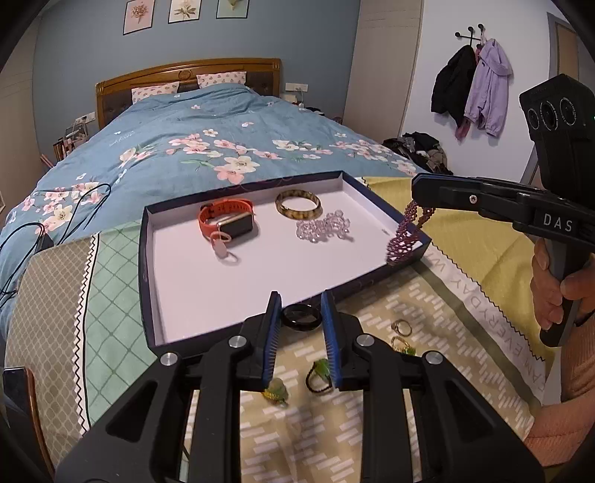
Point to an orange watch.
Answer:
(227, 219)

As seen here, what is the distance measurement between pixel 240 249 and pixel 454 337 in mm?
247

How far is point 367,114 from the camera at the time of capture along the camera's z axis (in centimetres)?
214.1

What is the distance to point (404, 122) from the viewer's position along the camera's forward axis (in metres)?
1.753

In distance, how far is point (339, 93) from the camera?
2291 millimetres

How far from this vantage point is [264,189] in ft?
1.018

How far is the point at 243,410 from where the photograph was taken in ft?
0.402

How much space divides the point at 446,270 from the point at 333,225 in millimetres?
164

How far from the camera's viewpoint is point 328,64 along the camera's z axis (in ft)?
6.511

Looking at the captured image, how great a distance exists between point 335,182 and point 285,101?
5.267ft

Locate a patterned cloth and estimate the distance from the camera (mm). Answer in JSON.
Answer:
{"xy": [334, 427], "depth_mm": 118}

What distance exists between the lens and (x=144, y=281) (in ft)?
0.530

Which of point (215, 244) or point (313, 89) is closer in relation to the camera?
point (215, 244)

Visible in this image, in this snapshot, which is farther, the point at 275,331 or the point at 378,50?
the point at 378,50

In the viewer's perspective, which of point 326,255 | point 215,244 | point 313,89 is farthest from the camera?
point 313,89

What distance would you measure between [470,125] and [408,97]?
2.222 ft

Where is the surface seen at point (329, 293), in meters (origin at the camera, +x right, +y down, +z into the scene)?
(0.016, 0.029, 0.120)

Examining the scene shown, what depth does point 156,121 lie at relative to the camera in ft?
2.839

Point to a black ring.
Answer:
(302, 319)

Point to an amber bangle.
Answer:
(299,203)

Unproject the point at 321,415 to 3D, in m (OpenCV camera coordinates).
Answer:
(0.015, 0.124, 0.126)

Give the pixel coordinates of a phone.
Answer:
[15,386]

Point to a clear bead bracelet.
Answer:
[322,230]
